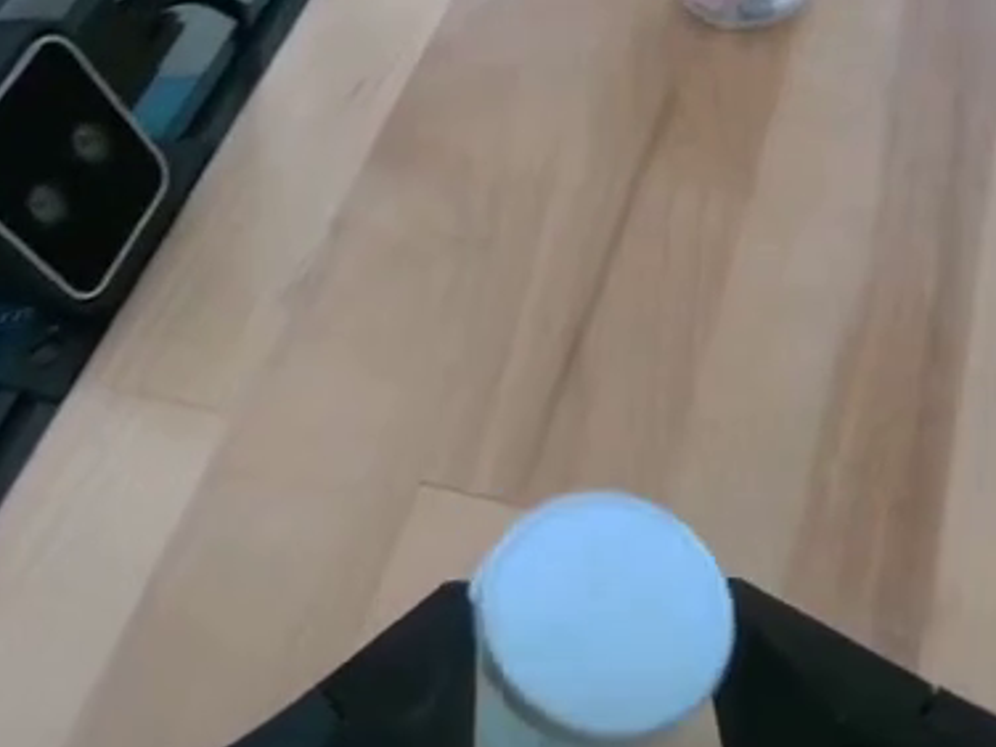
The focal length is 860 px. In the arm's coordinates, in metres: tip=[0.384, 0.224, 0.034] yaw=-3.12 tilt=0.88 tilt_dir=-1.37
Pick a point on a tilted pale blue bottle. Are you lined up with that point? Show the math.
Tilted pale blue bottle: pixel (589, 634)
Where the gripper would land if lowered vertically: (589, 610)
Gap right in the image ≈ 0.003 m
Gap up in the image ≈ -0.010 m
Image right, in the arm's axes = (cos(yaw), sin(yaw)) = (cos(-3.12), sin(-3.12)) = (-1.000, -0.022)
Image up, in the arm's axes = (-sin(yaw), cos(yaw)) = (0.022, -1.000)
Move = gap right · image right + gap up · image up = 0.003 · (-1.000, -0.022) + (-0.010) · (0.022, -1.000) = (-0.003, 0.010) m
New position = tip + move = (0.384, 0.224) + (-0.003, 0.010) = (0.381, 0.234) m
Length of the move = √((-0.003)² + 0.010²) = 0.010 m
Lined up (within 0.02 m)? 0.010 < 0.02, so yes
